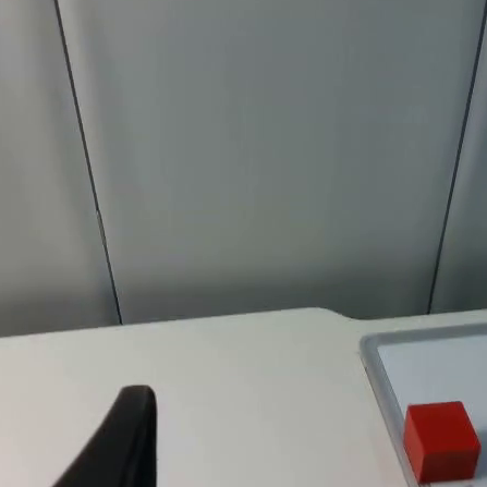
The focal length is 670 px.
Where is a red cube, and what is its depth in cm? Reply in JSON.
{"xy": [440, 439], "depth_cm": 57.5}
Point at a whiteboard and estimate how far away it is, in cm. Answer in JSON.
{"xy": [479, 366], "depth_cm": 69.8}
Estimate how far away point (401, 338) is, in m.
0.736
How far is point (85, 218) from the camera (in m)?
0.764
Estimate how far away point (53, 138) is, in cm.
70.1
